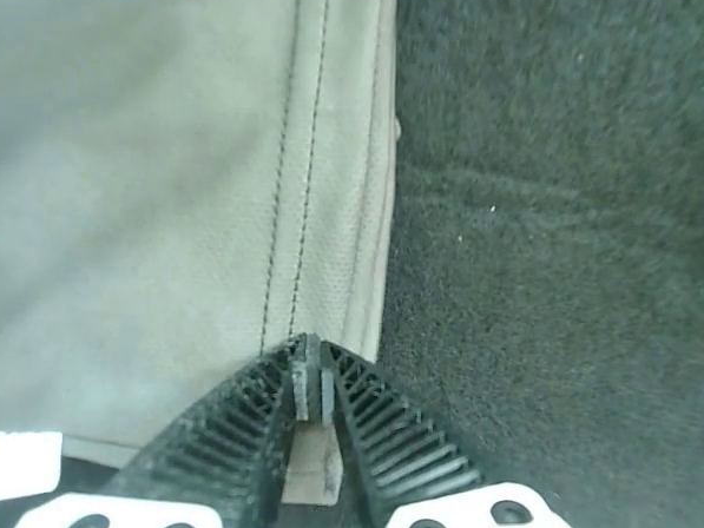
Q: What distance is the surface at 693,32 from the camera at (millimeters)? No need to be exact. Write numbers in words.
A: One hundred thirty-five millimetres
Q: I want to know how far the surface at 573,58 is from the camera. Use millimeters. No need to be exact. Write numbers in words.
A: One hundred thirty-six millimetres
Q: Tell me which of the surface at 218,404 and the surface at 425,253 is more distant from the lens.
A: The surface at 425,253
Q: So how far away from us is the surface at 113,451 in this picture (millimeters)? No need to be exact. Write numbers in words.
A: One hundred thirty-nine millimetres
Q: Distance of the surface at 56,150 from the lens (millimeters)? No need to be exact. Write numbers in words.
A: One hundred thirty-four millimetres
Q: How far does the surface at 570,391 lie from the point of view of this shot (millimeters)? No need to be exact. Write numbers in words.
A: One hundred forty-seven millimetres
